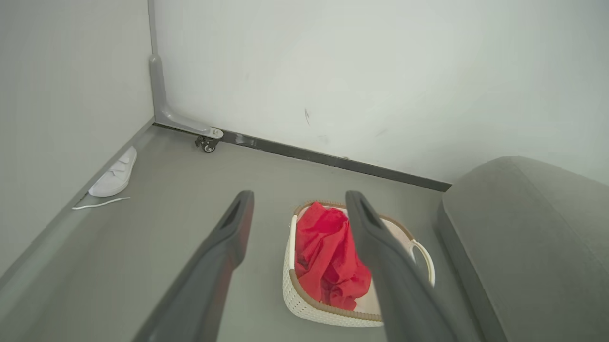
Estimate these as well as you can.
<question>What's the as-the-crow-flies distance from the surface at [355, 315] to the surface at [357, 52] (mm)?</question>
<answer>601 mm</answer>
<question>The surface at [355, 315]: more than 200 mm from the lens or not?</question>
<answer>Yes</answer>
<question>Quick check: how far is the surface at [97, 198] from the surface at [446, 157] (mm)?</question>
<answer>1079 mm</answer>
